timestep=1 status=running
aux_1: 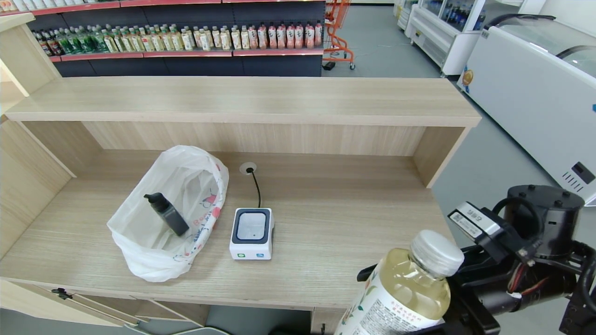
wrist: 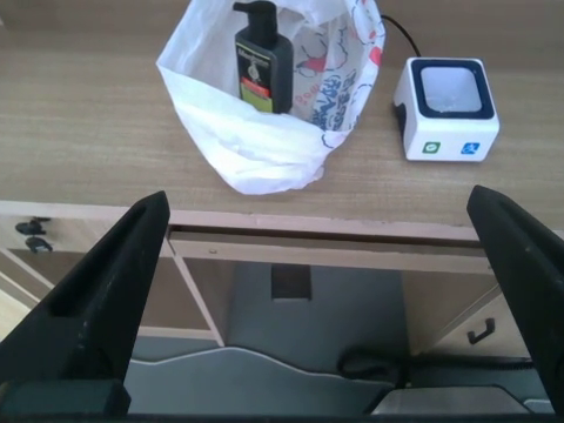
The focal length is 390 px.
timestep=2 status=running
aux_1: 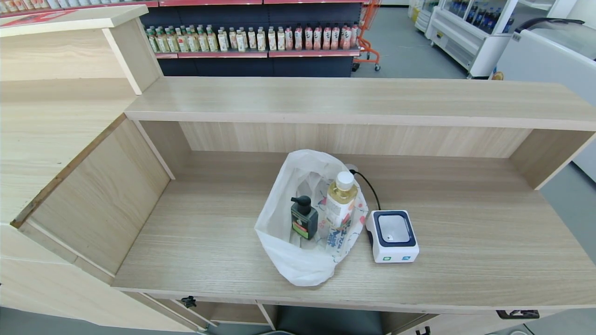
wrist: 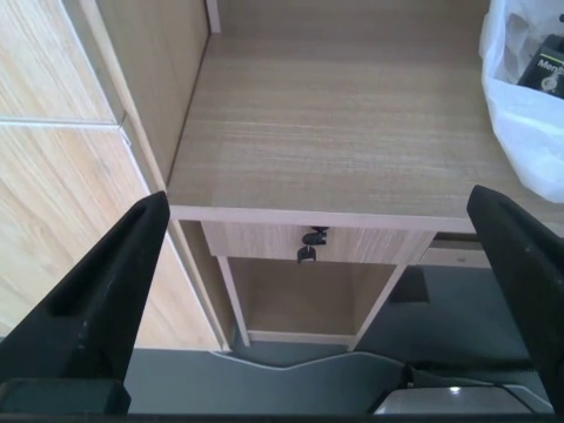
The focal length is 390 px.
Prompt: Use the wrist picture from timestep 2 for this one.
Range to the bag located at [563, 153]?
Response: approx. 391 mm

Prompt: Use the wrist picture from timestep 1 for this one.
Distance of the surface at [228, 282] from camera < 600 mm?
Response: no

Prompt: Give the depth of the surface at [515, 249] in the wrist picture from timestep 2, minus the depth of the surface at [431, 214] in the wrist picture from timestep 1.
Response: -311 mm

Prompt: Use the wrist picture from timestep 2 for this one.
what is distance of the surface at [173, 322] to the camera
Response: approx. 793 mm

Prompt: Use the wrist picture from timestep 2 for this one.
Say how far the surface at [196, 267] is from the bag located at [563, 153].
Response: approx. 476 mm

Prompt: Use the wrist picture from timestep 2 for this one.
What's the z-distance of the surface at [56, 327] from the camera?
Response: approx. 77 mm

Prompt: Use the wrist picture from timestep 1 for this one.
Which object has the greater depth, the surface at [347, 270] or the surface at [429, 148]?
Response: the surface at [347, 270]

